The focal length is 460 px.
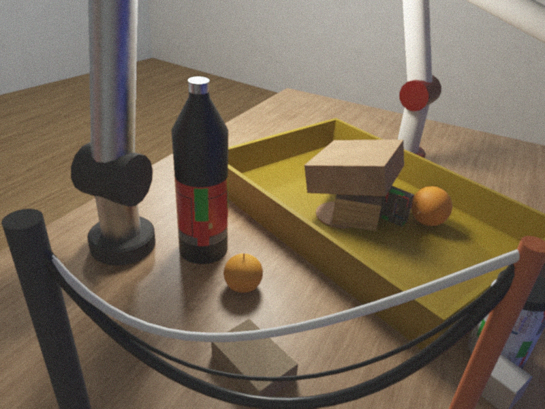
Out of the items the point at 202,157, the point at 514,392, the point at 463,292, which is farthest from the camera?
the point at 463,292

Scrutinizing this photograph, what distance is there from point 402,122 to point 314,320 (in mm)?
878

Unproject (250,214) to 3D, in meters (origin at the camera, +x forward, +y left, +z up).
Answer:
(0.936, 0.045, -0.020)

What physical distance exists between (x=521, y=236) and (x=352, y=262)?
40.6cm

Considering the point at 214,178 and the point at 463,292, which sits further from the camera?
the point at 463,292

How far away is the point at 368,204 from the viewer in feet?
2.885

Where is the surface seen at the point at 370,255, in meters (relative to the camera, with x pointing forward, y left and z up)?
(0.847, -0.181, -0.093)

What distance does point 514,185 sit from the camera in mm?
1116

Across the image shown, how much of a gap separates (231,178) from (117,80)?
0.340 metres

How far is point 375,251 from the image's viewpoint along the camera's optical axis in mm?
856

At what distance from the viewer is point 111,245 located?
77.8cm

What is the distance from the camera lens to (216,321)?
0.693 m

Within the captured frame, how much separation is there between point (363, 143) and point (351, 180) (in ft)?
0.525

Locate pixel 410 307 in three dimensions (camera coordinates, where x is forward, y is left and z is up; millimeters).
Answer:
(661, -198, -148)

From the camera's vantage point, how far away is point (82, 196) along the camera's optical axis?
93.95 inches

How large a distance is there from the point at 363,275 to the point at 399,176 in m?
0.453

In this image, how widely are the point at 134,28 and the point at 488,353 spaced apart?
23.84 inches

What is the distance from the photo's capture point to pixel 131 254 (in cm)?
78.1

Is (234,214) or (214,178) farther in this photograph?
(234,214)

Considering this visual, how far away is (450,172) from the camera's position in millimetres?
991

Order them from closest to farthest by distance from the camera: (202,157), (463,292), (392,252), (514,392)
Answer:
1. (514,392)
2. (202,157)
3. (463,292)
4. (392,252)

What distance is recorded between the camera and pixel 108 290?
2.411 ft
